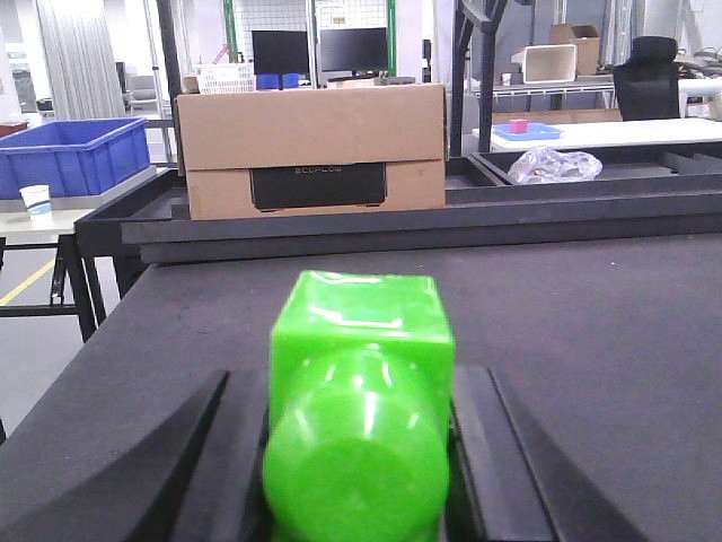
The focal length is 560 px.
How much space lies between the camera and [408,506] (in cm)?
8.0

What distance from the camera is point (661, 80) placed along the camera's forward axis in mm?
2716

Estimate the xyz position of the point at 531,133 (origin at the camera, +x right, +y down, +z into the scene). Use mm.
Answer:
(738, -451, 2237)

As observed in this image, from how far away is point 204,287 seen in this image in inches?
35.03

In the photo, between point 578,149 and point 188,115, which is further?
point 578,149

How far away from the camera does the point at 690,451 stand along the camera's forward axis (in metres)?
0.498

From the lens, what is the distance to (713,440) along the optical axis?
0.509 m

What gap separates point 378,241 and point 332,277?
2.850 feet

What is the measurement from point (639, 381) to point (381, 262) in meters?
0.445

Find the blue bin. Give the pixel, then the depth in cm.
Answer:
(75, 153), 144.2 cm

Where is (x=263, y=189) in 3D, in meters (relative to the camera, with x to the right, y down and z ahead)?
(-0.146, -0.100, 0.968)

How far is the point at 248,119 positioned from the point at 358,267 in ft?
1.012

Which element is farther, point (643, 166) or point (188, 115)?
point (643, 166)

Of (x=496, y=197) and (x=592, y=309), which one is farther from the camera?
(x=496, y=197)

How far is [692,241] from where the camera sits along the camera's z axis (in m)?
0.968

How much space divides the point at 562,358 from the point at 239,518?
63.7cm

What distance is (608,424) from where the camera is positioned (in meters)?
0.539

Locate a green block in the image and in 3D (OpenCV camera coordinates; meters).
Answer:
(361, 329), at (0.002, 0.014, 0.094)

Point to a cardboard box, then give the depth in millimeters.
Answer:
(310,153), 954 millimeters

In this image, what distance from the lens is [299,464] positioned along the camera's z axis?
80 millimetres
